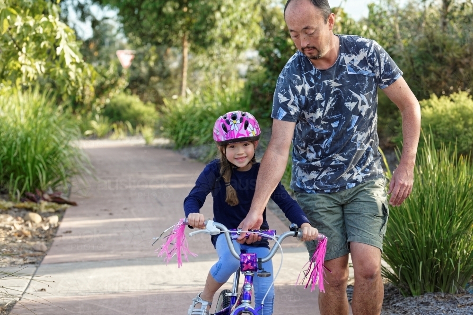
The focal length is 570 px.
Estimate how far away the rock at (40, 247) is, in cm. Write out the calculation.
Edges: (32, 246), (47, 248)
Actual size: about 15.9 cm
Size in the image = sqrt((47 - 32)^2 + (248 - 246)^2) = 15 px
Distance = focal length * actual size / size in the image = 570 * 15.9 / 15 = 604.2 cm
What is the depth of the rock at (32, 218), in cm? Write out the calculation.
Edges: (25, 215), (42, 219)
Actual size: about 21.1 cm
Size in the image = sqrt((42 - 25)^2 + (219 - 215)^2) = 17 px
Distance = focal length * actual size / size in the image = 570 * 21.1 / 17 = 707.5 cm
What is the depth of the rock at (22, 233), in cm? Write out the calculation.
Edges: (14, 233), (31, 233)
Actual size: about 18.1 cm
Size in the image = 31 - 14 = 17 px
Distance = focal length * actual size / size in the image = 570 * 18.1 / 17 = 606.9 cm
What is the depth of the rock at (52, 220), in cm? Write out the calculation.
Edges: (45, 220), (58, 220)
Actual size: about 16.1 cm
Size in the image = 58 - 45 = 13 px
Distance = focal length * actual size / size in the image = 570 * 16.1 / 13 = 705.9 cm
